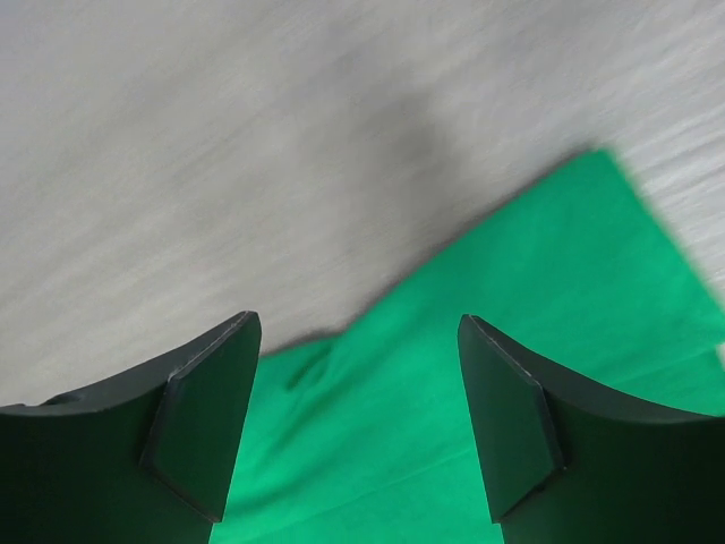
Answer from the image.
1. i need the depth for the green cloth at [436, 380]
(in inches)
9.5 in.
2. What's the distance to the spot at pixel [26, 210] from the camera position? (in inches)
11.4 in.
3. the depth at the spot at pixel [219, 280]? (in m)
0.262 m.
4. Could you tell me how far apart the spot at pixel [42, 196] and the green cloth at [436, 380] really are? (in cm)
27.2 cm.
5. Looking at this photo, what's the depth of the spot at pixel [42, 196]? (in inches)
11.1 in.
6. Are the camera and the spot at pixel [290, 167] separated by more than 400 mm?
No.
